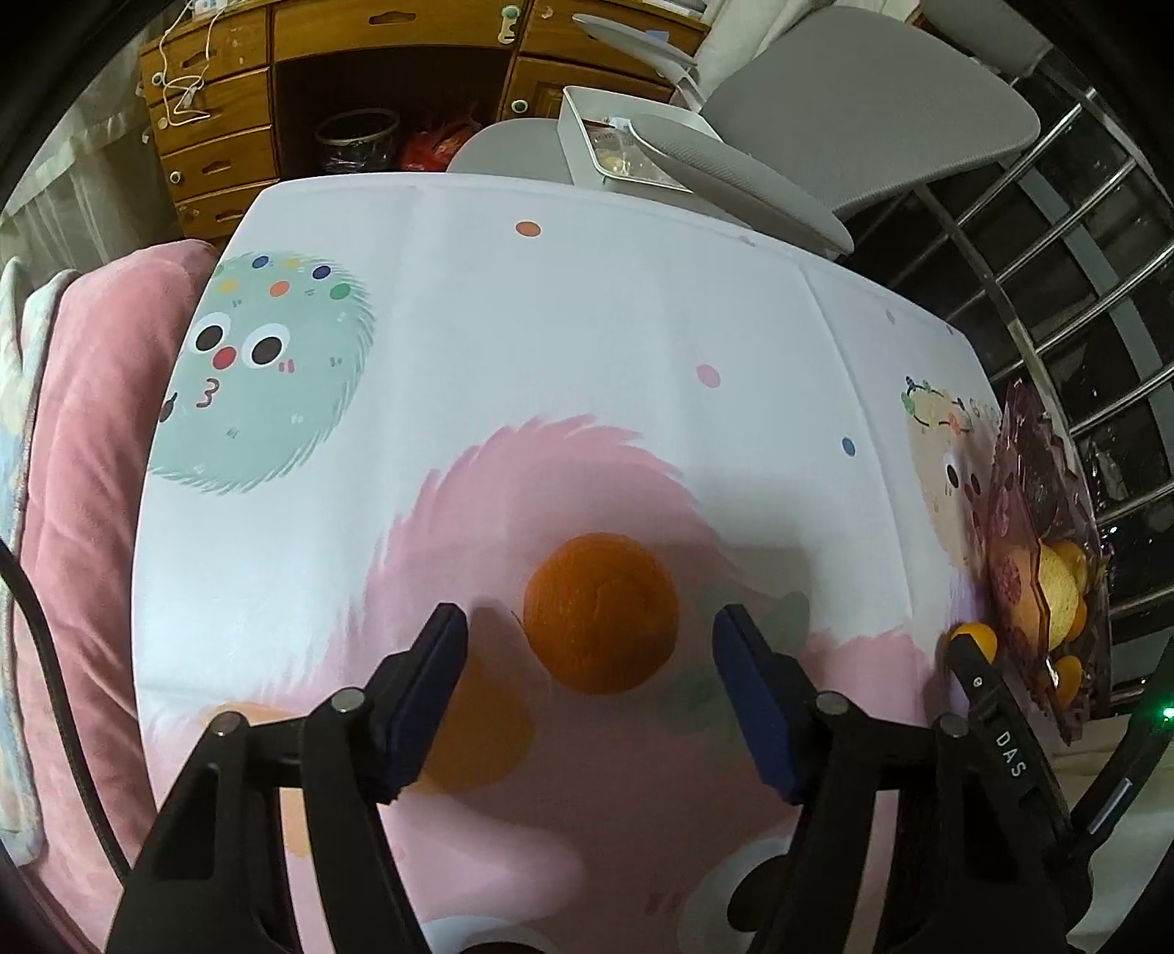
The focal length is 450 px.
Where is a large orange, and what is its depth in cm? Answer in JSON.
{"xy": [602, 613], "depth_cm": 10.8}
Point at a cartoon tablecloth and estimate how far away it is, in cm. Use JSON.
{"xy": [551, 352], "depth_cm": 17.1}
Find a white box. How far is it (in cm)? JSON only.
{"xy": [608, 139], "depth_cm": 46.9}
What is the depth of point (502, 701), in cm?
12.6
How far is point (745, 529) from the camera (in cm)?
17.1
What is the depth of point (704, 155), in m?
0.237
